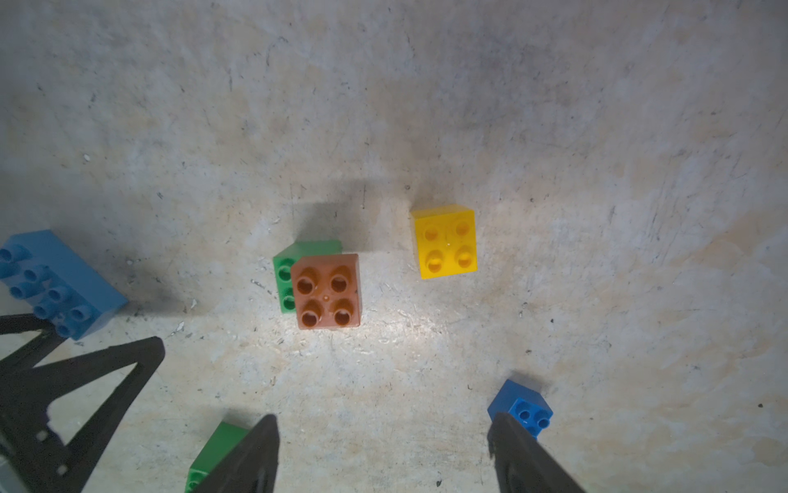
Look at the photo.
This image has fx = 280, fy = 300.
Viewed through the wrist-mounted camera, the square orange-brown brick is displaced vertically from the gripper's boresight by 1.5 cm up.
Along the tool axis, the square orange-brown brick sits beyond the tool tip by 5.3 cm.
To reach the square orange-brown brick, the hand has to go left.
